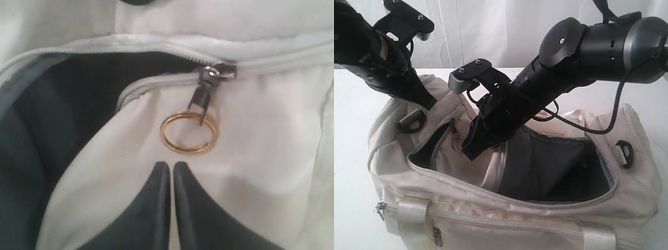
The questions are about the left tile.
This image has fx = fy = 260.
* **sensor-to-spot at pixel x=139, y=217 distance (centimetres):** 7.4
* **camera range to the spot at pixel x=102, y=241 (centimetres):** 6.3
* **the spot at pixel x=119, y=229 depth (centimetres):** 6.9
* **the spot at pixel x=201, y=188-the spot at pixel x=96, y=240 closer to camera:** spot at pixel x=96, y=240
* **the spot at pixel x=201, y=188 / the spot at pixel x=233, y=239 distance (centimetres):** 3.1
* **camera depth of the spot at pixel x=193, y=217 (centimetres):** 7.4
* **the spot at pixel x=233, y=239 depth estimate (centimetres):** 6.2
